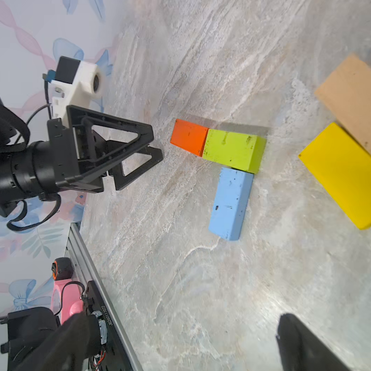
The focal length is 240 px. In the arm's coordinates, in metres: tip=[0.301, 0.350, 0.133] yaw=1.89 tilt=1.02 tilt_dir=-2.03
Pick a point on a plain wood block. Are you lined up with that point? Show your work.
Plain wood block: pixel (370, 103)
Going straight down, the gripper lands at: (313, 287)
Gap right in the picture ~ 0.048 m
Gap up in the picture ~ 0.108 m
Picture right, in the arm's axes = (cos(yaw), sin(yaw)) = (cos(1.89), sin(1.89)) = (-0.314, 0.949)
Picture up, in the arm's axes = (-sin(yaw), cos(yaw)) = (-0.949, -0.314)
Move = gap right * picture right + gap up * picture up = 0.048 * (-0.314, 0.949) + 0.108 * (-0.949, -0.314) = (-0.118, 0.012) m
Goal = tip + move = (0.301, 0.350) + (-0.118, 0.012) = (0.183, 0.362) m
Length of the move = sqrt((-0.118)**2 + 0.012**2) = 0.119 m
Lined up (within 0.02 m)? 0.119 >= 0.02, so no
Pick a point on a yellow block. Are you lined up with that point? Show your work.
Yellow block: pixel (353, 174)
Going straight down, the gripper lands at: (313, 287)
Gap right in the picture ~ 0.036 m
Gap up in the picture ~ 0.070 m
Picture right, in the arm's axes = (cos(yaw), sin(yaw)) = (cos(1.89), sin(1.89)) = (-0.314, 0.949)
Picture up, in the arm's axes = (-sin(yaw), cos(yaw)) = (-0.949, -0.314)
Move = gap right * picture right + gap up * picture up = 0.036 * (-0.314, 0.949) + 0.070 * (-0.949, -0.314) = (-0.078, 0.012) m
Goal = tip + move = (0.301, 0.350) + (-0.078, 0.012) = (0.223, 0.362) m
Length of the move = sqrt((-0.078)**2 + 0.012**2) = 0.079 m
Lined up (within 0.02 m)? 0.079 >= 0.02, so no
